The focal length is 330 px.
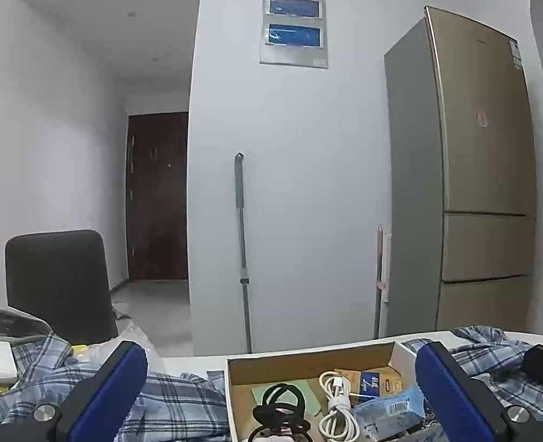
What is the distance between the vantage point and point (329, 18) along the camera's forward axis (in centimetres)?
144.1

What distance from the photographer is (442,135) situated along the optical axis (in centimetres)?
101.6

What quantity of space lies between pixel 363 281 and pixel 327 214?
1.210ft

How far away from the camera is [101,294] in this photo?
96.0cm

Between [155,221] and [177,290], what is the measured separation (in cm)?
92.1

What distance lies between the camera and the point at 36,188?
1898mm

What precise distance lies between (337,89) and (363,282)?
94.1cm

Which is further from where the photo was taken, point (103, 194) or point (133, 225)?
point (133, 225)

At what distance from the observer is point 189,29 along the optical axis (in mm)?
2395

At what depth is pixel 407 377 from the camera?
0.370 meters

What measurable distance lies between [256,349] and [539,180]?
5.445 ft

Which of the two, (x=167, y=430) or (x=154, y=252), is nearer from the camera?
(x=167, y=430)

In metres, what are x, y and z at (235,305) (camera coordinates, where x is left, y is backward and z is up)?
(0.166, -1.445, -0.381)

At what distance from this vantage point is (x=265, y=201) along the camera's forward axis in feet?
4.756

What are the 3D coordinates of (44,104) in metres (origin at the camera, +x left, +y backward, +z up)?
(1.691, -1.892, 0.909)

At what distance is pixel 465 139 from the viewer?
3.293 feet

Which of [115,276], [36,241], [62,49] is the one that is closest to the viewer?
[36,241]

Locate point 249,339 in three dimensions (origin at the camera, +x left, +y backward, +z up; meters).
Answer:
(0.106, -1.442, -0.548)

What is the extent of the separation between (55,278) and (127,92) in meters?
3.568

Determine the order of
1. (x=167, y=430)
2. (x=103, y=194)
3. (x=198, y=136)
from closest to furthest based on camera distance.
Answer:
(x=167, y=430)
(x=198, y=136)
(x=103, y=194)

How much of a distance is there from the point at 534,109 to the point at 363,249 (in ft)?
3.973

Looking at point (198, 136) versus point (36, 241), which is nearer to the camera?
point (36, 241)

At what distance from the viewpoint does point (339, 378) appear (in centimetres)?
33.8
